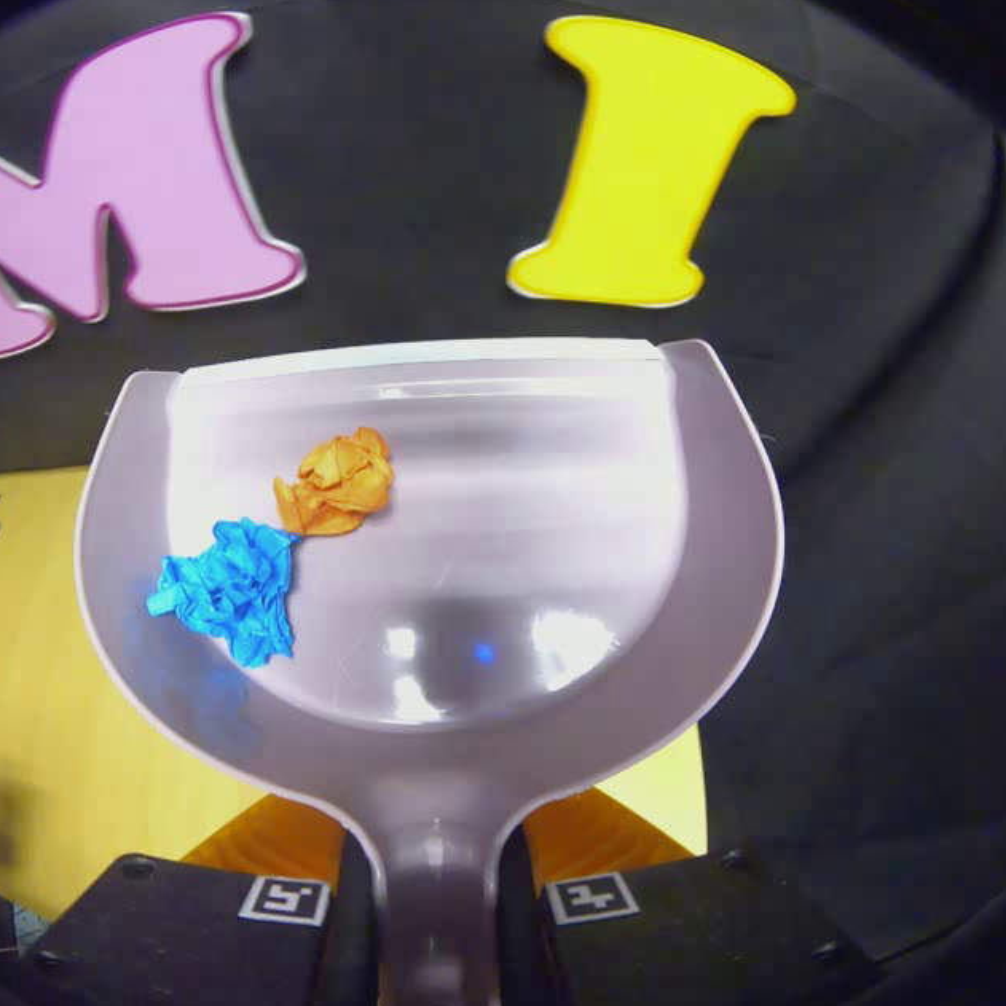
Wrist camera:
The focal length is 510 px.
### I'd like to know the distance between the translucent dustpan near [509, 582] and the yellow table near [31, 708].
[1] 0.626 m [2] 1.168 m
1

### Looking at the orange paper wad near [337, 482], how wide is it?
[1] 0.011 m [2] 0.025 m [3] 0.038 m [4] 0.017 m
3

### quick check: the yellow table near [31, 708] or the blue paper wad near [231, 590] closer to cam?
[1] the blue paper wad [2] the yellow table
1

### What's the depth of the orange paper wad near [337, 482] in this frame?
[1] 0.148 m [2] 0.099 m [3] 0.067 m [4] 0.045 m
1

